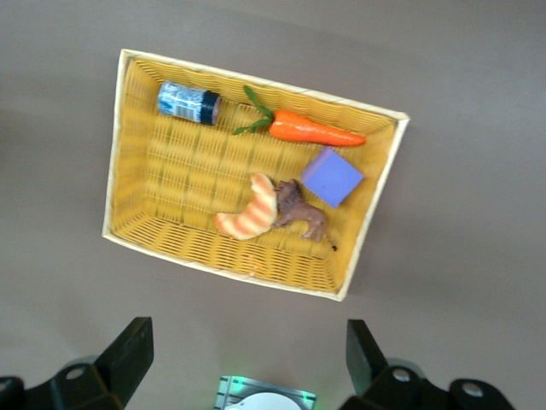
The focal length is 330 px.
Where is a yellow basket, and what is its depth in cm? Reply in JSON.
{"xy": [181, 171], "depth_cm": 53.4}
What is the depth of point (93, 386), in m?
0.099
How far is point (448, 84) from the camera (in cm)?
48.0
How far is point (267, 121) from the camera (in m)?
0.484
